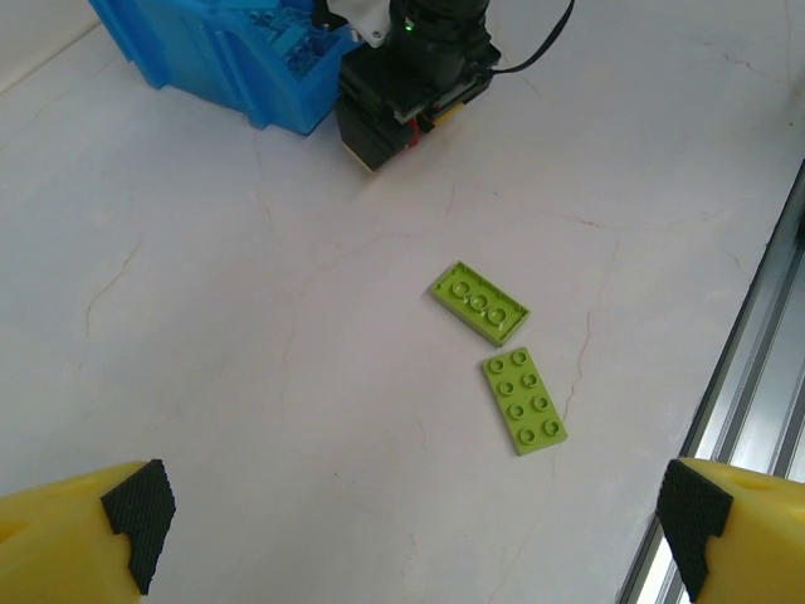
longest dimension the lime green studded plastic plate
I'd put the lime green studded plastic plate at 6 centimeters.
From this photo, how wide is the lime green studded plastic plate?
I'd put it at 3 centimeters.
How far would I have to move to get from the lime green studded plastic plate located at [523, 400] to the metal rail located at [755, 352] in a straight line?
approx 16 centimeters
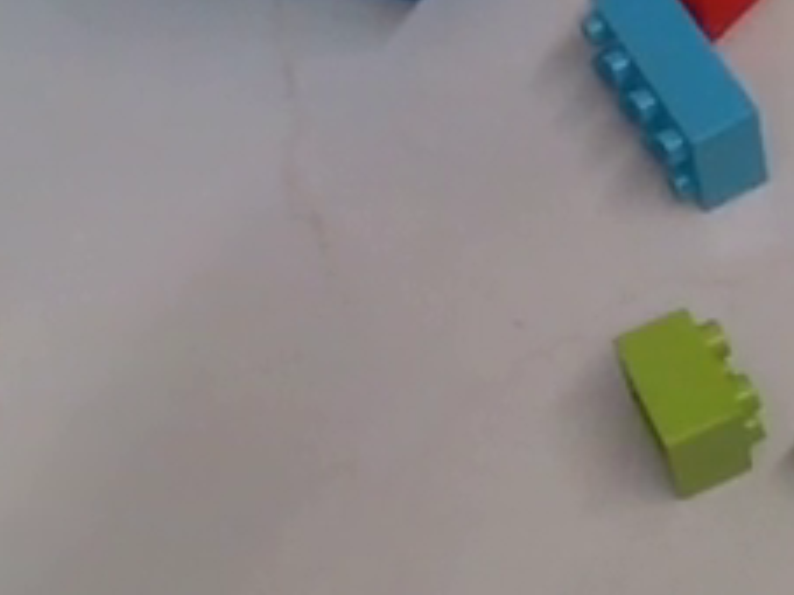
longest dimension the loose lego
I'd put the loose lego at 4 centimeters.
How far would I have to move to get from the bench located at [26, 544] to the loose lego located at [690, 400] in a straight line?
approx 19 centimeters
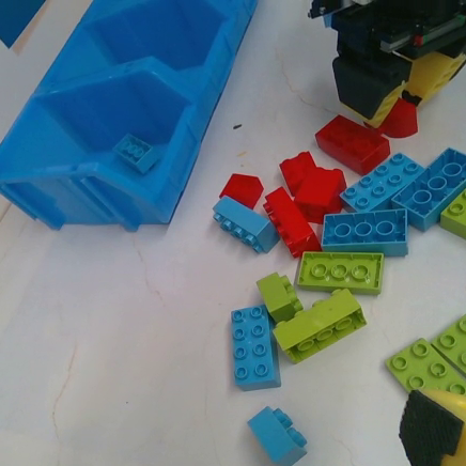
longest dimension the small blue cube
I'd put the small blue cube at 4 centimeters.
